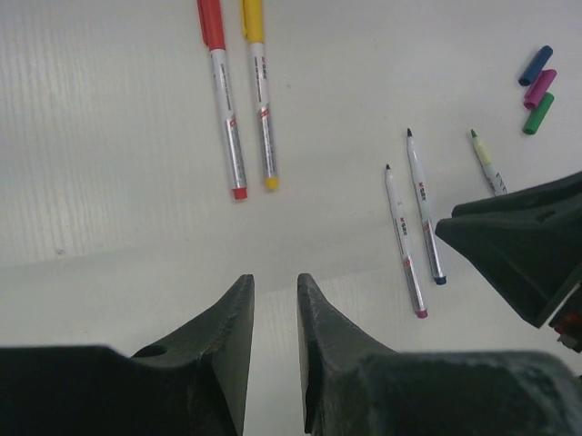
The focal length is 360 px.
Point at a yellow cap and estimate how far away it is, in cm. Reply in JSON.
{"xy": [251, 35], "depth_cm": 23.9}
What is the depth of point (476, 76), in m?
0.312
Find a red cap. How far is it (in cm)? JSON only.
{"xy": [215, 17], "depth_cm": 22.8}
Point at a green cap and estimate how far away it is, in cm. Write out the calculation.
Location: (532, 124)
Edges: (527, 133), (549, 93)
Size in pixels = √((549 - 527)² + (133 - 93)²) = 46 px
True size ≈ 4.5 cm
Depth = focal length · true size / size in pixels = 360 · 4.5 / 46 = 35.2 cm
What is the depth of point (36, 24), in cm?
20.5
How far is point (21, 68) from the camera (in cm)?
20.3
